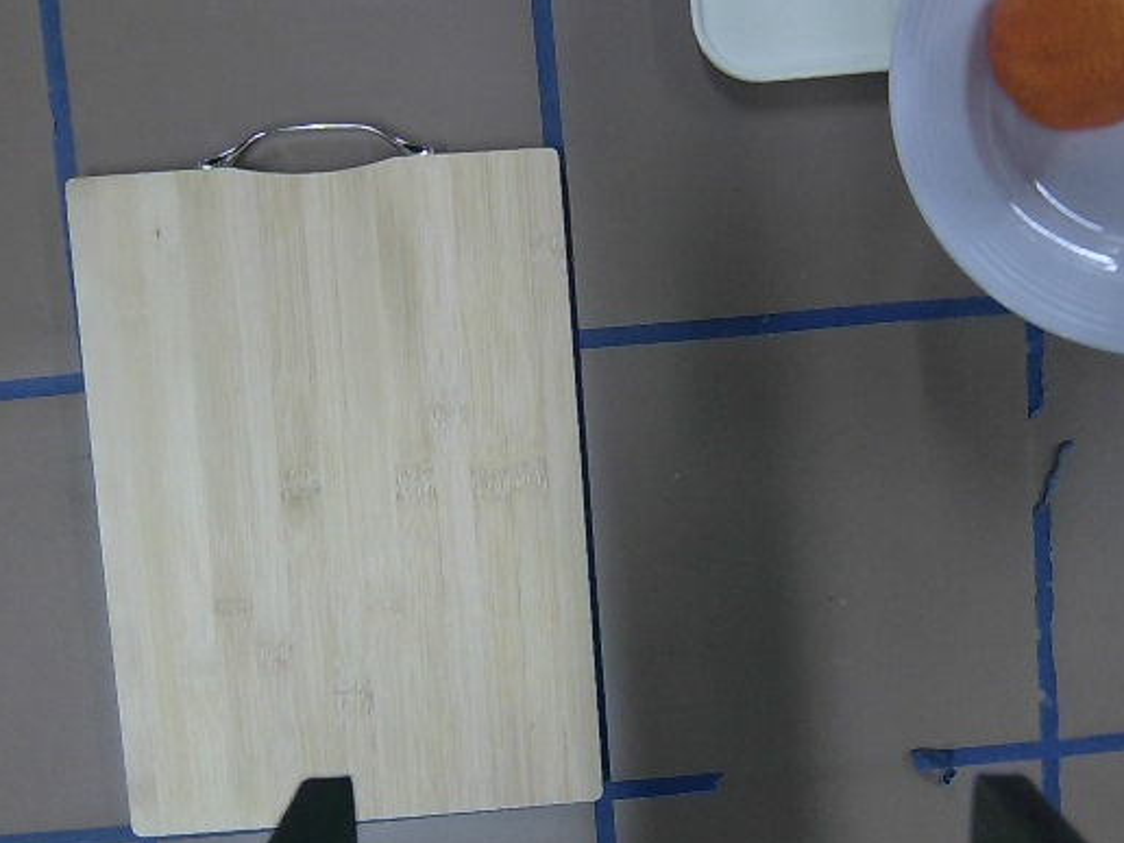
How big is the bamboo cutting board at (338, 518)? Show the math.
Real span ≈ 32.6 cm
Endpoints: (313, 176), (361, 814)
Apparent span = √((361 - 313)² + (814 - 176)²) = 640 px
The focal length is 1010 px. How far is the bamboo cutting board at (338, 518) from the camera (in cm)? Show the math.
Distance = focal length × real span / apparent span = 1010 × 32.6 / 640 = 51.4 cm
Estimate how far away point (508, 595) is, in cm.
51.5
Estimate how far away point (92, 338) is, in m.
0.500
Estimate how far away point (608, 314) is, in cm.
51.3
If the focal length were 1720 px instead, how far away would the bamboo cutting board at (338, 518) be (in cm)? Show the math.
Distance = focal length × real span / apparent span = 1720 × 32.6 / 640 = 87.6 cm
